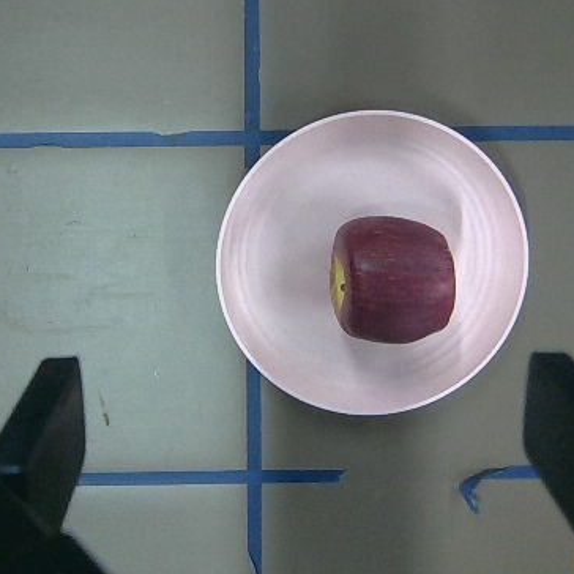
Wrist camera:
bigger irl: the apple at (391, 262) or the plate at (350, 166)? The plate.
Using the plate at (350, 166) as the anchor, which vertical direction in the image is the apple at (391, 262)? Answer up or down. Down.
